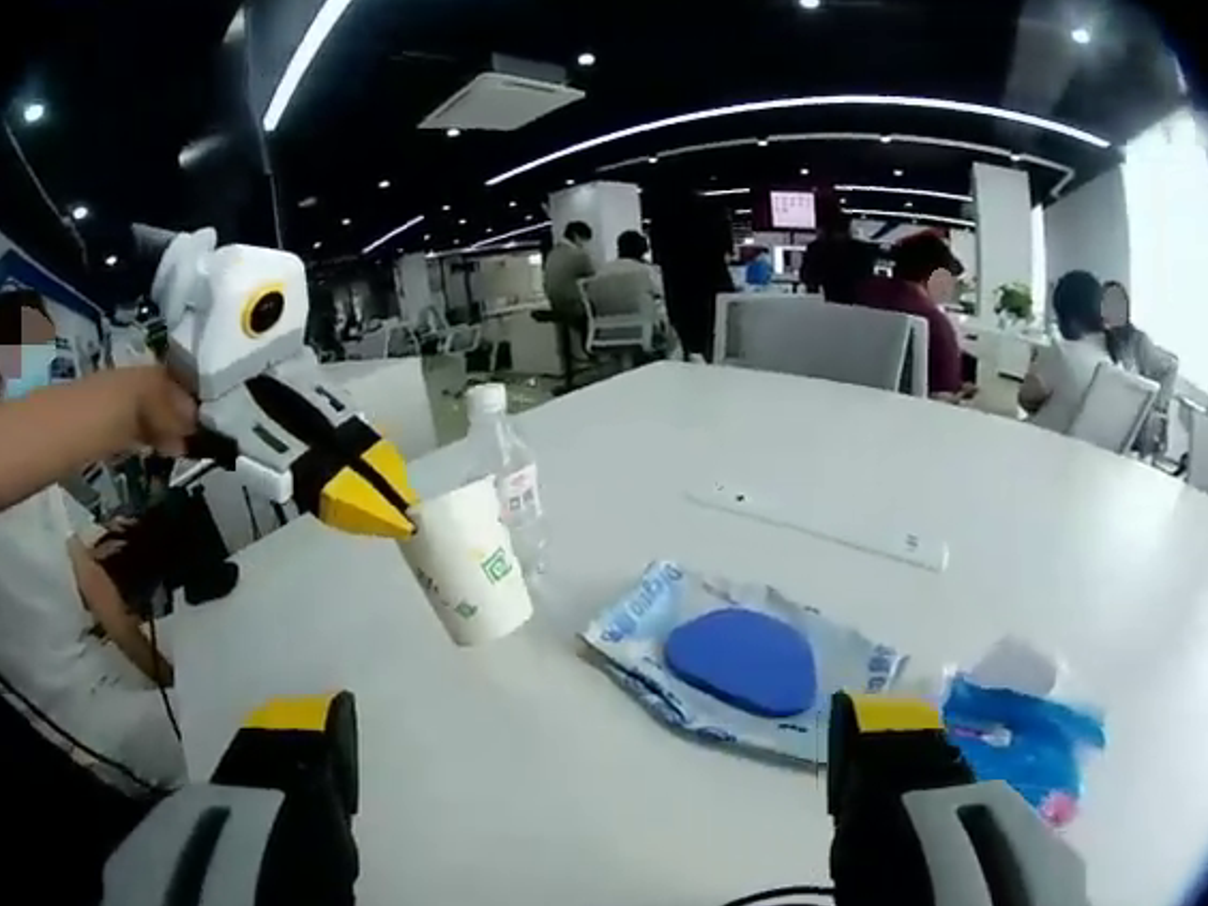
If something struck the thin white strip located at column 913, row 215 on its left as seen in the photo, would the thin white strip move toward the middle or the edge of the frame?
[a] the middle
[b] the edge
b
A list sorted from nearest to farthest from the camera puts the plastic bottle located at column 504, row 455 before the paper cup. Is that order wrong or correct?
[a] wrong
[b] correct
a
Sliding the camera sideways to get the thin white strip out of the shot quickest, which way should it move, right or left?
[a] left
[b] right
a
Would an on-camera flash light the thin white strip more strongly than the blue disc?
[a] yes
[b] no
b
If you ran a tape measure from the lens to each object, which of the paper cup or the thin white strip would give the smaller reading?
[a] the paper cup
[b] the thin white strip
a
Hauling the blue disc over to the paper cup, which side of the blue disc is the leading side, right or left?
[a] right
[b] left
b
